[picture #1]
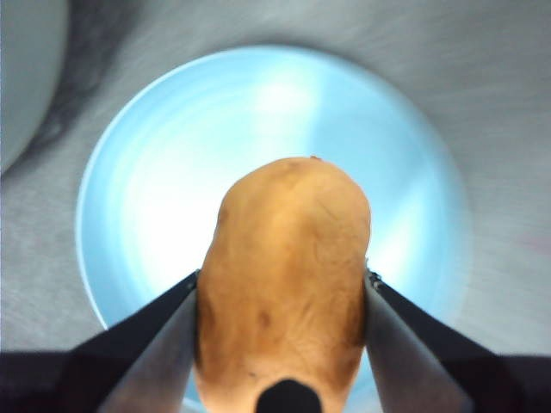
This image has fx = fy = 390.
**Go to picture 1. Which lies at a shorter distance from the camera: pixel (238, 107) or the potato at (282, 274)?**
In the comparison between pixel (238, 107) and the potato at (282, 274), the closer to the camera is the potato at (282, 274).

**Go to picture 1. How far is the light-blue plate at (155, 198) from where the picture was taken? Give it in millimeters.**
The distance from the camera to the light-blue plate at (155, 198) is 223 millimeters.

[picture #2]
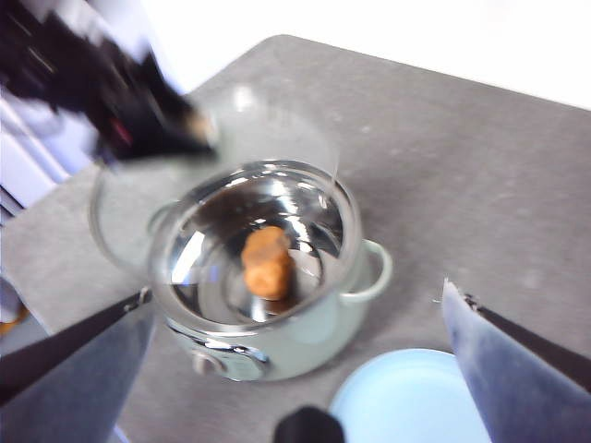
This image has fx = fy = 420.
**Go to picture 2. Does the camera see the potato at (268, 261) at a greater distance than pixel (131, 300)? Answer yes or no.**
Yes.

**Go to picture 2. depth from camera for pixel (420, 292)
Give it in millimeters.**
Pixel (420, 292) lies at roughly 521 millimeters from the camera.

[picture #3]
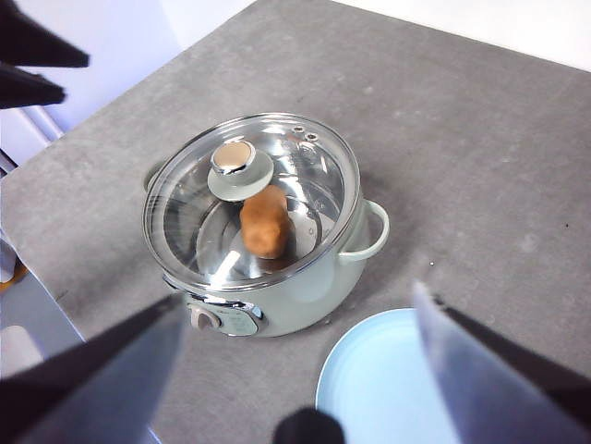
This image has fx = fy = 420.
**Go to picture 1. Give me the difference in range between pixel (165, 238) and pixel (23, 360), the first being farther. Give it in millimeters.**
The additional distance from the camera to pixel (165, 238), beyond pixel (23, 360), is 171 millimeters.

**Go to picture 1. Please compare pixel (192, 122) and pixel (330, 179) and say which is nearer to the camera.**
In the depth comparison of pixel (192, 122) and pixel (330, 179), the closer one is pixel (330, 179).

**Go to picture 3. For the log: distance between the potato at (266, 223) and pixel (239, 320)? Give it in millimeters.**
The direct distance between the potato at (266, 223) and pixel (239, 320) works out to 109 millimeters.

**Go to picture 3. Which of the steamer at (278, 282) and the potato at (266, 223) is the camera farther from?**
Depth comparison of the steamer at (278, 282) and the potato at (266, 223): the farther is the potato.

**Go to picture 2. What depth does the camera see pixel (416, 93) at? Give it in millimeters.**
Measured from the camera, pixel (416, 93) is 775 millimeters away.

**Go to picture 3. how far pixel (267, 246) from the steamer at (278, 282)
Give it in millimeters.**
Measured in 3D, the distance from pixel (267, 246) to the steamer at (278, 282) is 80 millimeters.

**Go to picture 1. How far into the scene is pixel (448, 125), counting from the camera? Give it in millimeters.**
From the lens, pixel (448, 125) is about 226 millimeters away.

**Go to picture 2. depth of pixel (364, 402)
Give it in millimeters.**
The depth of pixel (364, 402) is 442 millimeters.

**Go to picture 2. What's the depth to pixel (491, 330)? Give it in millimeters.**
The z-distance from the camera to pixel (491, 330) is 88 millimeters.

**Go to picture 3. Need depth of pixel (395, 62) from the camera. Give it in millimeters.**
The depth of pixel (395, 62) is 750 millimeters.

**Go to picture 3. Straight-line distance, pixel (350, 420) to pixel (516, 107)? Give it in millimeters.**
The estimated distance from pixel (516, 107) to pixel (350, 420) is 507 millimeters.

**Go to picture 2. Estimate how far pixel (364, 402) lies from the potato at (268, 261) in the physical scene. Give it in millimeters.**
Taking depth into account, the potato at (268, 261) and pixel (364, 402) are 182 millimeters apart.

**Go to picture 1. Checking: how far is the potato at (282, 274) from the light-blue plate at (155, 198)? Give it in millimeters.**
The vector from the potato at (282, 274) to the light-blue plate at (155, 198) has a length of 144 millimeters.

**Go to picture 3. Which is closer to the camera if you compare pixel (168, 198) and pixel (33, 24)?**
Of pixel (33, 24) and pixel (168, 198), the one nearer the lens is pixel (33, 24).

